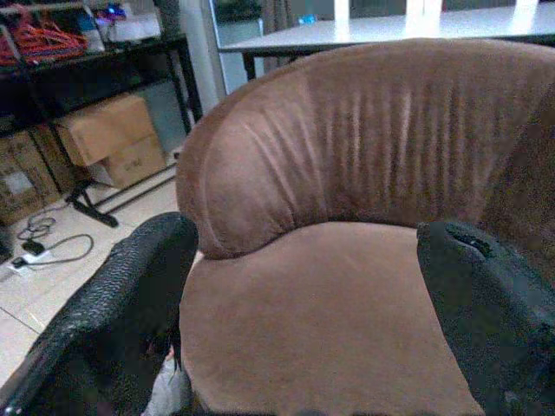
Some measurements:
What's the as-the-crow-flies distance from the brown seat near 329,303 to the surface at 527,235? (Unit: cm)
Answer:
36.3 cm
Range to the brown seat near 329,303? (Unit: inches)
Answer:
22.7 in
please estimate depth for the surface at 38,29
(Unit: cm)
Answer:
134.2 cm
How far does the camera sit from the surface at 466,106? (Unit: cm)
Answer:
65.9 cm
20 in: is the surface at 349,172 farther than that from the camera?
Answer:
Yes
